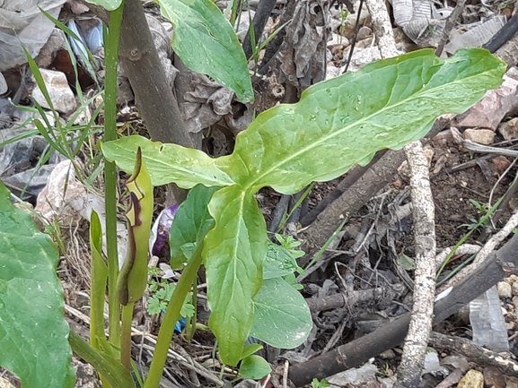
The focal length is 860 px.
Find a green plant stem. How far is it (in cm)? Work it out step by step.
Pixel: (172, 319)
Edges: (147, 387), (199, 244)
Apparent size = √((199 - 147)² + (387 - 244)²) = 152 px
Physical size ≈ 10.2 cm
Distance from the camera = focal length × physical size / apparent size = 860 × 10.2 / 152 = 57.7 cm
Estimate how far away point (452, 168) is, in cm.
100.6
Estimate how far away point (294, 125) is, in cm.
52.1
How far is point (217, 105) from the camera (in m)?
0.857
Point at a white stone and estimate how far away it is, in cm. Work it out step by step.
Pixel: (56, 91)
Edges: (39, 69), (71, 112)
Apparent size = √((71 - 39)² + (112 - 69)²) = 54 px
Physical size ≈ 6.3 cm
Distance from the camera = focal length × physical size / apparent size = 860 × 6.3 / 54 = 100.3 cm
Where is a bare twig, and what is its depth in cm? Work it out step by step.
Pixel: (421, 269)
Edges: (416, 385), (419, 143)
Apparent size = √((419 - 416)² + (385 - 143)²) = 242 px
Physical size ≈ 19.6 cm
Distance from the camera = focal length × physical size / apparent size = 860 × 19.6 / 242 = 69.7 cm
